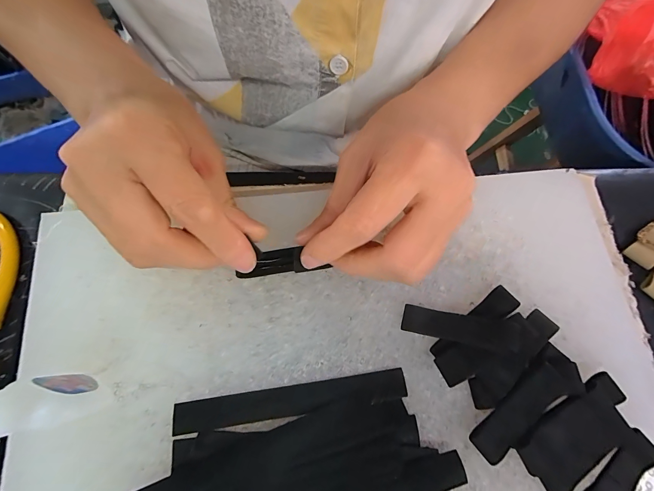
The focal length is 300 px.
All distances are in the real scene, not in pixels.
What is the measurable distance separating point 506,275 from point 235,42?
0.731 ft

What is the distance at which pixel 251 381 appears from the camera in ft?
0.55

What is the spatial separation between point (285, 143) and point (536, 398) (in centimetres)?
27.0

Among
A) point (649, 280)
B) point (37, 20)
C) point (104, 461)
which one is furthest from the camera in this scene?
point (649, 280)

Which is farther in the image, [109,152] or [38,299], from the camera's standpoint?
[38,299]

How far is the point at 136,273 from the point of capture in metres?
0.18

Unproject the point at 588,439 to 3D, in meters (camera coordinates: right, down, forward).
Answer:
(0.137, 0.102, 0.159)

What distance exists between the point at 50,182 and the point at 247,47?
0.19 m

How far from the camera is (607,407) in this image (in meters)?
0.17

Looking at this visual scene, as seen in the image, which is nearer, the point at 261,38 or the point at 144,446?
the point at 144,446

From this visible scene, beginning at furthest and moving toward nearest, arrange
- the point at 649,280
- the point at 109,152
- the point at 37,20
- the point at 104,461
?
1. the point at 649,280
2. the point at 37,20
3. the point at 104,461
4. the point at 109,152

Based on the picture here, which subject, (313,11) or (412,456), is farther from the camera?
(313,11)

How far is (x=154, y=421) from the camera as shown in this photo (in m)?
0.16

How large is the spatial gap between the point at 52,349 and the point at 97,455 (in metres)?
0.06

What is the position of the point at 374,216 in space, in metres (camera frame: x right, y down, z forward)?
(0.021, -0.012, 0.131)

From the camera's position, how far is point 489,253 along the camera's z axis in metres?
0.20

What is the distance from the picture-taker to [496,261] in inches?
7.65

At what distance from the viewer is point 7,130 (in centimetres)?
109.7

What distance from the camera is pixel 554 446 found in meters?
0.15

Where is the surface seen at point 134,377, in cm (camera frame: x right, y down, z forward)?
(-10.4, 7.1, 16.3)

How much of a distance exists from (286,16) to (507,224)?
190 millimetres

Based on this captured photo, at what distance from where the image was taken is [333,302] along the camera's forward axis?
0.598ft

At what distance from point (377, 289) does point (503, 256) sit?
0.284 feet
